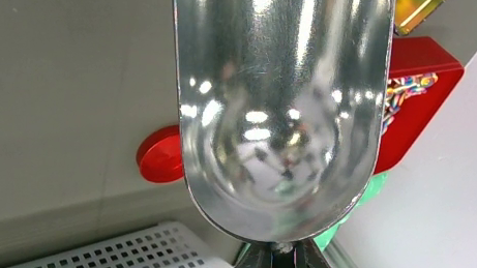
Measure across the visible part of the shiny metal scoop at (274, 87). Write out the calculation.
True size: about 6.2 cm
Endpoints: (178, 87), (384, 87)
Apparent size = 384 - 178 = 206 px
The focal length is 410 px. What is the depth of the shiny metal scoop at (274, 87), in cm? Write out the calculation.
Distance from the camera = focal length * true size / apparent size = 410 * 6.2 / 206 = 12.3 cm
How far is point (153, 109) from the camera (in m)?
0.331
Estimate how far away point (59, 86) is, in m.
0.269
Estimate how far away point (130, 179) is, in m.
0.379
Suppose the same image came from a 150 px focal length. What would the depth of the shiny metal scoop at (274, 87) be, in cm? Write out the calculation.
Distance from the camera = focal length * true size / apparent size = 150 * 6.2 / 206 = 4.5 cm
